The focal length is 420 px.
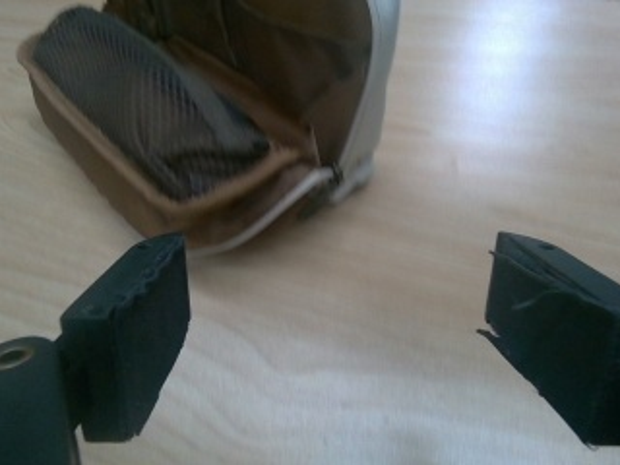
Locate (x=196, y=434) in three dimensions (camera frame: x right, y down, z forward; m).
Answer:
(-0.039, 0.070, 0.144)

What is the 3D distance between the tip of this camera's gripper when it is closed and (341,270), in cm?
7.5

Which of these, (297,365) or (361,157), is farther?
(361,157)

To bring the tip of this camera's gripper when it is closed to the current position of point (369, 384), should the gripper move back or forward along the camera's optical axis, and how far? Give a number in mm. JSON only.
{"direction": "forward", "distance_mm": 41}

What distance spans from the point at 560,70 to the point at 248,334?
270 mm

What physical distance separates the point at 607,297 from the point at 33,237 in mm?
234

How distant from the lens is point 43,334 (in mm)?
172

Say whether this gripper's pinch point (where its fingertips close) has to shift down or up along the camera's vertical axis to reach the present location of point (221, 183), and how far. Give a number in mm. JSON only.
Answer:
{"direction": "up", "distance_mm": 26}

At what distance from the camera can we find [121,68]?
0.689 ft

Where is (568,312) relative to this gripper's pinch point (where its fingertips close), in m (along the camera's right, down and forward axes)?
(0.037, 0.007, -0.041)

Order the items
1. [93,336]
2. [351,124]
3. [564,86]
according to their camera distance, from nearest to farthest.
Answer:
[93,336]
[351,124]
[564,86]

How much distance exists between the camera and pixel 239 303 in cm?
17.8

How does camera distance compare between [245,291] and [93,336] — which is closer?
[93,336]

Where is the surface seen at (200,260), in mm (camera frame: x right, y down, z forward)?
(-50, 13, 193)

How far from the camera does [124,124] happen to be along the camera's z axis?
0.19 metres

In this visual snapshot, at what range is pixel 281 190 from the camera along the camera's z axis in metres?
0.17

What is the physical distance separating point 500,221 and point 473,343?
67 millimetres

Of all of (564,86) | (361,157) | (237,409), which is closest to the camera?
(237,409)

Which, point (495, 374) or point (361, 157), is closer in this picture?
point (495, 374)

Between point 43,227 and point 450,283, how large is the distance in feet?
0.66

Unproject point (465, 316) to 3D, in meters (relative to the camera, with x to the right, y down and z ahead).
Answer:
(0.062, 0.034, 0.169)

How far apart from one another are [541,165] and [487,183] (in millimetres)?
34

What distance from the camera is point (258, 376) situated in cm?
15.7

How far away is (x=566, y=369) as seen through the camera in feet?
0.24

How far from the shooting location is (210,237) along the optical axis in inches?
6.81

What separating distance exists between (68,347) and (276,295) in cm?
11.9

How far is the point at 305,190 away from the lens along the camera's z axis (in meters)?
0.17
